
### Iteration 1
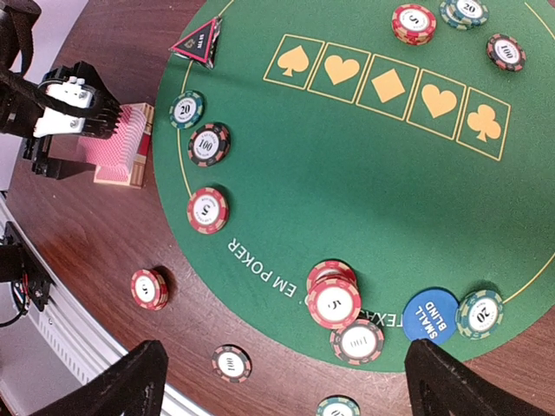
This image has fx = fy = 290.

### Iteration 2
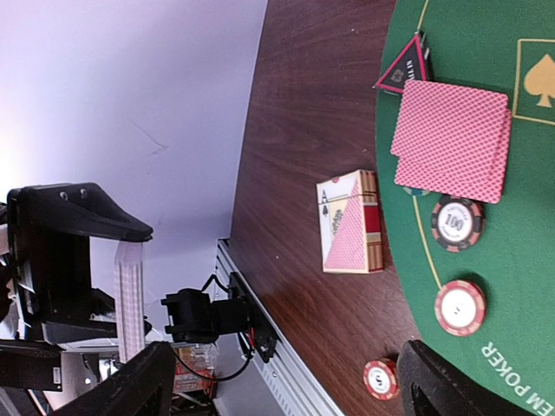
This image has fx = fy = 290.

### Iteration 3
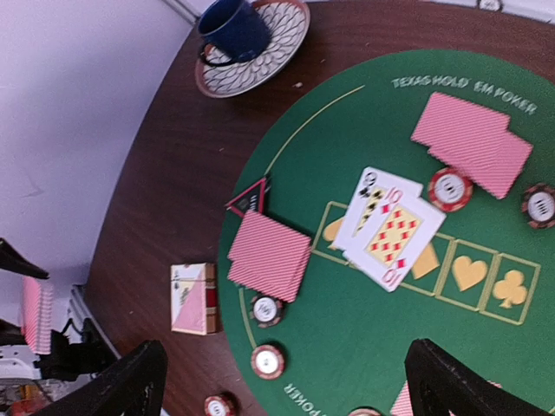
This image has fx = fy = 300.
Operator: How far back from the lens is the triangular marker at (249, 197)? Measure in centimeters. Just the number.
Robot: 35.0
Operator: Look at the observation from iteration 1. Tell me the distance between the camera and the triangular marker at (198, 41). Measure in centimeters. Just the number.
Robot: 27.5
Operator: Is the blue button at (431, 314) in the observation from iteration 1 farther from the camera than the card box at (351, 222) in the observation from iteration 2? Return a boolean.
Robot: False
